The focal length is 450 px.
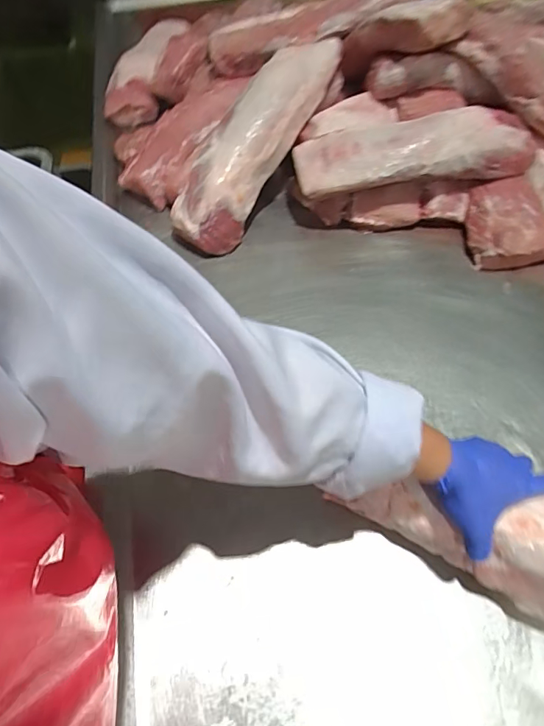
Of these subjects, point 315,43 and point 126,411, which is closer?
point 126,411

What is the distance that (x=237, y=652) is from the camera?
0.472 m

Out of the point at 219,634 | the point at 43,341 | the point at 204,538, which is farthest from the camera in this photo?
the point at 204,538

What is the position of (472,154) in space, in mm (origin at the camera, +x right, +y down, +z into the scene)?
(343, -357, 768)

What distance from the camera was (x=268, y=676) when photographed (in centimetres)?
45.8

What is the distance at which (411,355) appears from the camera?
0.671 metres

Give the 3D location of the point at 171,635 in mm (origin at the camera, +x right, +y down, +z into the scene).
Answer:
(-108, 291, 480)

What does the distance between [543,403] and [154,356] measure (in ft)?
1.924

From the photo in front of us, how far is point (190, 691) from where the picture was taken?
1.477ft

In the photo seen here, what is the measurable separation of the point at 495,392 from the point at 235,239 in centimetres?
49.6

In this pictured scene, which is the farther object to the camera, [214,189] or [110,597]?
[214,189]

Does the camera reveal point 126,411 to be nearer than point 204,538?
Yes

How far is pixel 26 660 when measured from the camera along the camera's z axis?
231 mm

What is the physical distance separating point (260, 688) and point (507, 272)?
71.2 centimetres

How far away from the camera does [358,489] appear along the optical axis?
15.56 inches

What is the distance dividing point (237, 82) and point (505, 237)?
0.633m

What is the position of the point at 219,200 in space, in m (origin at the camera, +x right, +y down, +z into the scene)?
(-0.091, -0.283, 0.784)

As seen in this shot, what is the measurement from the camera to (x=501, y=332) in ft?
2.309

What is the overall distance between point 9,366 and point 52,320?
26 mm

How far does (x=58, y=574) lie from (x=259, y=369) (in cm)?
17.2

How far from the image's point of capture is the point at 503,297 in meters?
0.743

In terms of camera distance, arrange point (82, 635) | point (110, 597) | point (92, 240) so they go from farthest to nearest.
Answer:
1. point (110, 597)
2. point (82, 635)
3. point (92, 240)

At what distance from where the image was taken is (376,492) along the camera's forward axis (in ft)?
1.622
